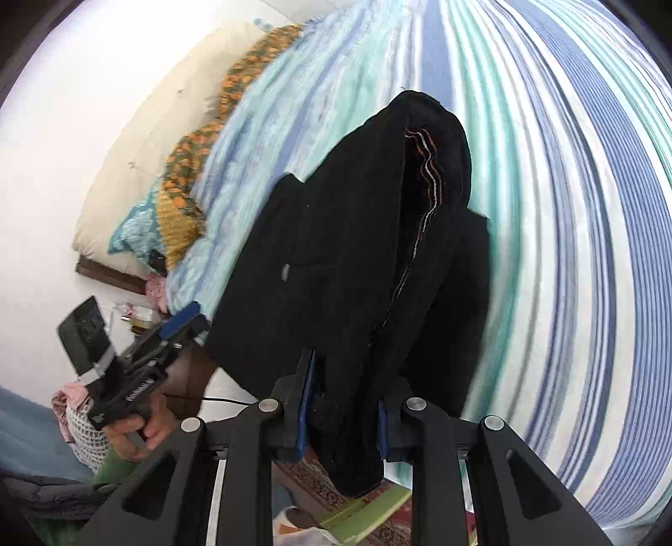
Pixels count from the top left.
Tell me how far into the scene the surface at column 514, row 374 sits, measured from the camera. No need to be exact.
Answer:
13 cm or so.
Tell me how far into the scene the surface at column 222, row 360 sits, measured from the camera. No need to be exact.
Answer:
25 cm or so.
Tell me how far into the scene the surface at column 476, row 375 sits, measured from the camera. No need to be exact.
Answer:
14 cm or so.
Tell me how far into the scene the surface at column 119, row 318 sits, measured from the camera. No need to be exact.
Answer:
88 cm or so.
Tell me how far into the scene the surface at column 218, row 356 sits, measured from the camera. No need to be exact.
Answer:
25 cm or so.
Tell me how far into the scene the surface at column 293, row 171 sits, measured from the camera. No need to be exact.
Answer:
41 cm or so.
